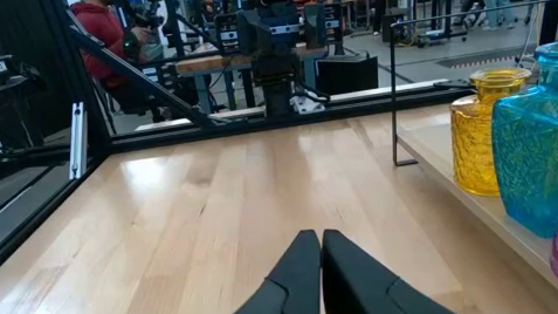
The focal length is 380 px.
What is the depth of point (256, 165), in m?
0.589
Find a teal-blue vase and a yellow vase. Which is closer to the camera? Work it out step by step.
Teal-blue vase: at (543, 116), depth ≈ 23.7 cm
Yellow vase: at (498, 82), depth ≈ 31.2 cm
Comparison: 23.7 < 31.2
Answer: teal-blue vase
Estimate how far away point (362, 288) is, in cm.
7.2
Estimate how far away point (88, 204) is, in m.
0.553
